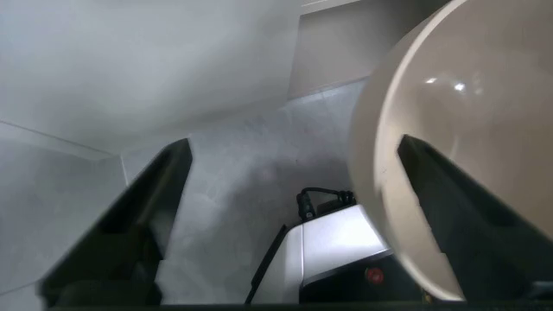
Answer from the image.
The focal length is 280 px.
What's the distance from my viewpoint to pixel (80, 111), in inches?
14.9
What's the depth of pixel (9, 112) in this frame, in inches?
13.0
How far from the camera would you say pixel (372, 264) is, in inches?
18.4
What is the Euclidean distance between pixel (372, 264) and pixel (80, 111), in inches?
19.7
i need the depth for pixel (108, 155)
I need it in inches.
23.6
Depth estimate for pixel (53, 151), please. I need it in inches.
18.6
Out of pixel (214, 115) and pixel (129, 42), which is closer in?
pixel (129, 42)
